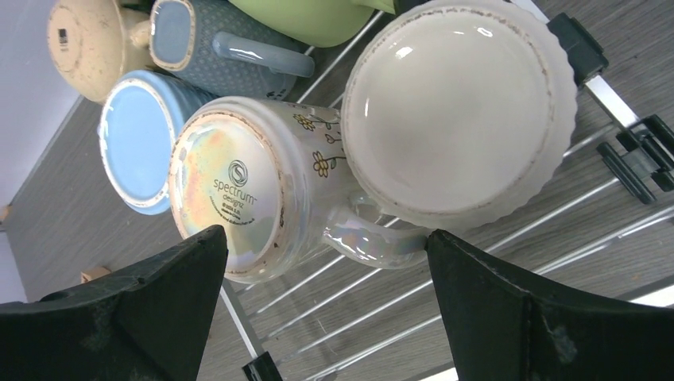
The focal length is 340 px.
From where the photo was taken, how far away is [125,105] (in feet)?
0.790

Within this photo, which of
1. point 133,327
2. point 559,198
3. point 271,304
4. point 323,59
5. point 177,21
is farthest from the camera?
point 271,304

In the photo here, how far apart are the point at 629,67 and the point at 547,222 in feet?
0.335

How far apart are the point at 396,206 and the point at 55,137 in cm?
68.5

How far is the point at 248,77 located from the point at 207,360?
0.366 metres

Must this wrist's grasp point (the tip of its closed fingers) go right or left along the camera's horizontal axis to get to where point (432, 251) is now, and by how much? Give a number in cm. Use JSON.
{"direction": "right", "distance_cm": 4.4}

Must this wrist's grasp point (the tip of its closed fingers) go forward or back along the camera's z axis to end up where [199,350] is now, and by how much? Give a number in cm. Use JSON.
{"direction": "back", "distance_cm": 3.0}

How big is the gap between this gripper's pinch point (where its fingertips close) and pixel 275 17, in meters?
0.134

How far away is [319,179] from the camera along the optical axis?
0.470 ft

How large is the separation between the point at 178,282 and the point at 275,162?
0.181 ft

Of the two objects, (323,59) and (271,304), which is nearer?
(323,59)

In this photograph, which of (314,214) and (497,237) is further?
(497,237)

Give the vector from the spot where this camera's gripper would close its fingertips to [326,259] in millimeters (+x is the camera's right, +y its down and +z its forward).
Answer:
(-3, 43, 173)

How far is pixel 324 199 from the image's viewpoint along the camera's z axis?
14.7 centimetres

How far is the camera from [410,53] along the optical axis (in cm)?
12.3

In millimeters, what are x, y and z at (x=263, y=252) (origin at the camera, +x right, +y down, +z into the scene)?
(-28, 23, 141)

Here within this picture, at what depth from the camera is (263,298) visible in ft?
1.212

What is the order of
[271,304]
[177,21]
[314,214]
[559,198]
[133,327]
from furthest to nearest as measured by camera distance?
[271,304] → [559,198] → [177,21] → [314,214] → [133,327]

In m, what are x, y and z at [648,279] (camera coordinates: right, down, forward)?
(0.189, 0.051, 0.204)

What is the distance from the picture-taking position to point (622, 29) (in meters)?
0.198

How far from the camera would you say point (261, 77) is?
239 millimetres

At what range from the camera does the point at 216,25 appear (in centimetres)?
20.2

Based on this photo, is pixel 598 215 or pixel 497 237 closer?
pixel 598 215

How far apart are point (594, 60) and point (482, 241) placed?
141 mm

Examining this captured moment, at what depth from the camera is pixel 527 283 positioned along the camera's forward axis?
0.277 ft

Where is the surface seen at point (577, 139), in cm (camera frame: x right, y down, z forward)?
(15.4, -3.5, 21.4)

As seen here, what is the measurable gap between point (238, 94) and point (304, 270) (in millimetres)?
178
